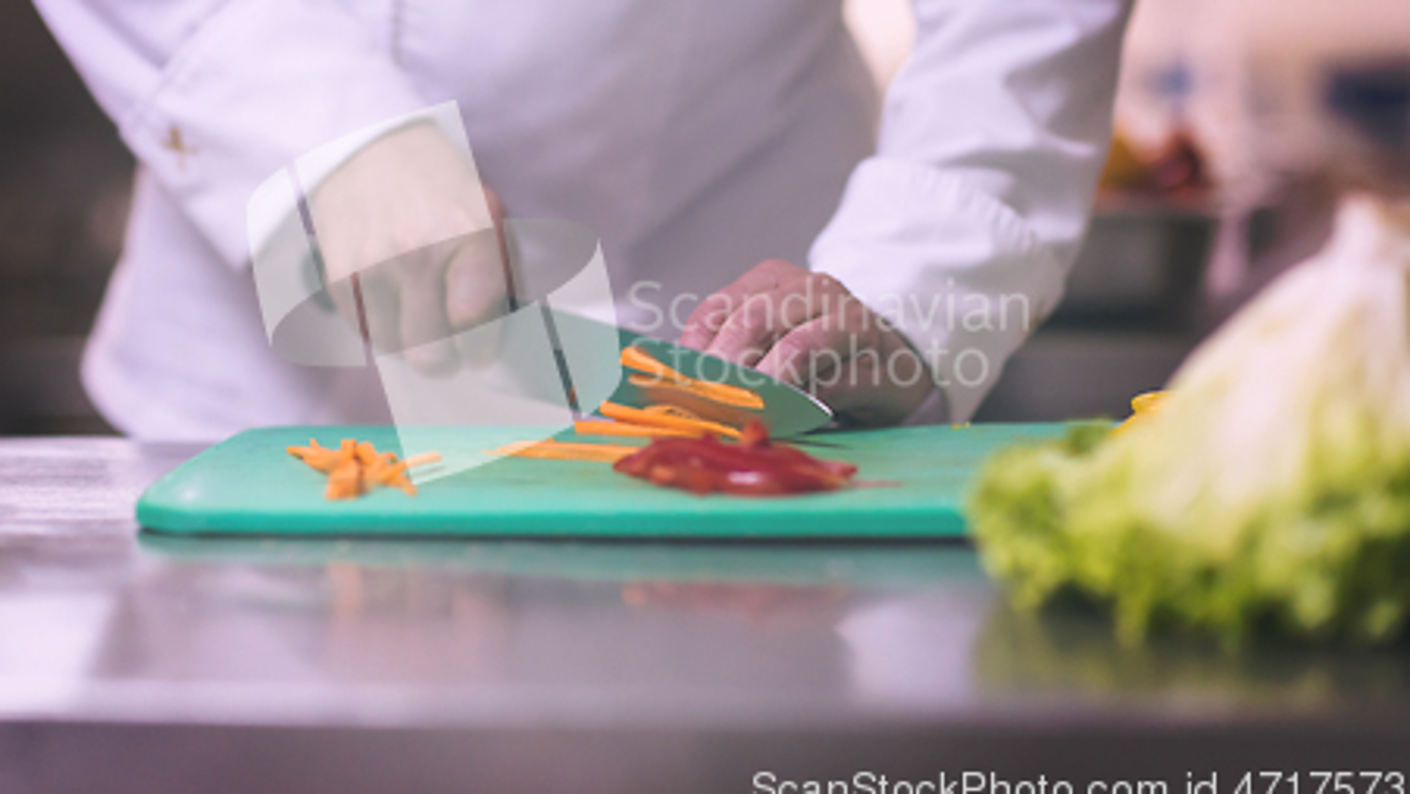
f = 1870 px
quick q: the sliced carrot near 564,451 under 20 inches from the cam?
nope

Tell me how far it is between the sliced carrot near 564,451 and the green cutting board near 570,489. In inches, please. Number only.
2.5

what's the real distance pixel 698,401 to pixel 967,145
In inches, please. Number only.
8.5

How far is pixel 426,404 away from pixel 708,32? In inches, please. Number only.
10.8

Is the green cutting board near 570,489 at less than 50 inches from the camera?
yep

